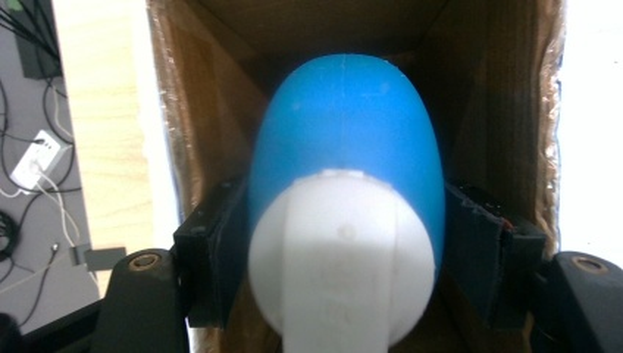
How far away does the surface at 65,200 sit from the point where this was shot?
[A] 189.3cm
[B] 104.4cm
[C] 343.4cm
[D] 622.7cm
Answer: B
Distance of the surface at 215,322 from the lens?
[A] 2.4cm
[B] 11.9cm
[C] 4.1cm
[D] 7.0cm
Answer: D
Please tell me whether the surface at 100,108 or the surface at 83,237 is farther from the camera.
[A] the surface at 83,237
[B] the surface at 100,108
Answer: A
Please tell me the depth of the surface at 465,190 as seen from the camera.
[A] 11.7cm
[B] 8.3cm
[C] 23.7cm
[D] 16.7cm
Answer: B
From this vantage point, how far off is the surface at 174,81?
[A] 4.2cm
[B] 2.9cm
[C] 6.1cm
[D] 8.7cm
Answer: D
what depth is the surface at 213,103 at
[A] 7.5cm
[B] 10.9cm
Answer: B
